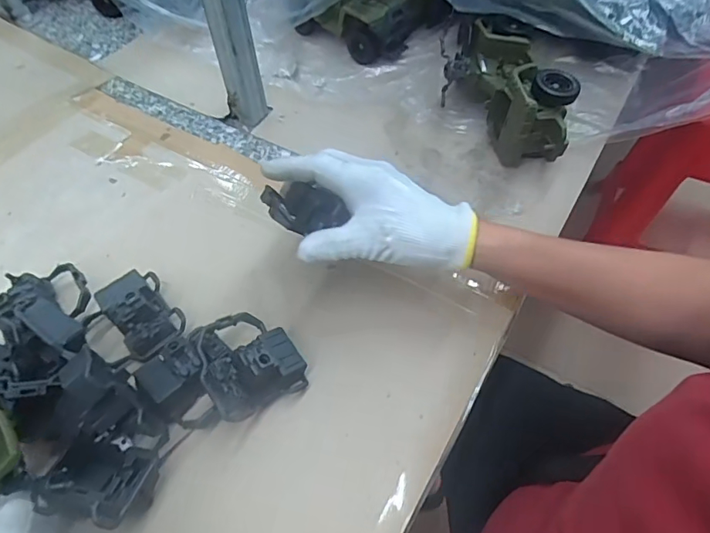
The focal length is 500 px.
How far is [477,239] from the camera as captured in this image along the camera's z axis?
0.357 metres

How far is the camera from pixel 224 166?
0.524 metres

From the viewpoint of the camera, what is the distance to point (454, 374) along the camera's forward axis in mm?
384

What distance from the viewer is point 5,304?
39.2 cm

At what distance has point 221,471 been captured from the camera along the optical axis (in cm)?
34.9

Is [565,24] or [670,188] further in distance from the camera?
[670,188]

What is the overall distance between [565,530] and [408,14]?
1.951ft

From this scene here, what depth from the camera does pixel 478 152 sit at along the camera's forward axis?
1.776ft

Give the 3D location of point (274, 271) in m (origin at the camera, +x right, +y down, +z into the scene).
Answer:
(-0.071, 0.004, 0.441)

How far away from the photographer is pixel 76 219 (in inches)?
19.25

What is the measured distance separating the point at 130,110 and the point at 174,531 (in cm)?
47.0

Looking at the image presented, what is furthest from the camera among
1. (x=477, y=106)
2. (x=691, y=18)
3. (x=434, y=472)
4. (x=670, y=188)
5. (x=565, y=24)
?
(x=670, y=188)

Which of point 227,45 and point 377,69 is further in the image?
point 377,69

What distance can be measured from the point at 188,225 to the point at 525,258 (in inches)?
12.18

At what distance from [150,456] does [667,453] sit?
29.8 centimetres

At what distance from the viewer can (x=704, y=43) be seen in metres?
0.436

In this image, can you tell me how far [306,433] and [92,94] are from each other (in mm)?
502

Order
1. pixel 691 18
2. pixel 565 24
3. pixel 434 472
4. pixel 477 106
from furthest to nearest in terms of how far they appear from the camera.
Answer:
pixel 477 106 > pixel 565 24 > pixel 691 18 > pixel 434 472

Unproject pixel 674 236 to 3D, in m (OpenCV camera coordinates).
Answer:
(0.933, -0.087, 1.460)

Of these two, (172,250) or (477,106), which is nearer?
(172,250)

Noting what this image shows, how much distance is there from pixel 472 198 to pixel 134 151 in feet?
1.204

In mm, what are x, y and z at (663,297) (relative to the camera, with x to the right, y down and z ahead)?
(224, 22, 362)

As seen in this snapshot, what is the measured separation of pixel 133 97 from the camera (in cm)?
61.0
